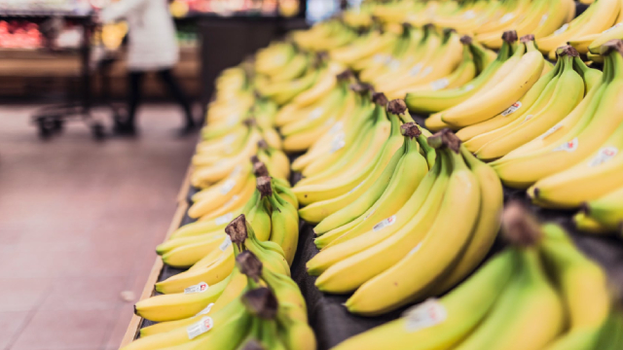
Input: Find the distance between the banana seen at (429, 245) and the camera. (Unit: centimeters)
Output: 67.3 cm
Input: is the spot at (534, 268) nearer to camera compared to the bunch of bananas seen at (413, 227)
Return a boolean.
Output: true
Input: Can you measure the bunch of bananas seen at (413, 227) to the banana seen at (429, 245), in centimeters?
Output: 4.9 cm
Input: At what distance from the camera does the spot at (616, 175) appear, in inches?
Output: 25.3 in
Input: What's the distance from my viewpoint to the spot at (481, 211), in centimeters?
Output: 68.0 cm
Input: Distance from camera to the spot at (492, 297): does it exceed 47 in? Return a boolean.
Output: false
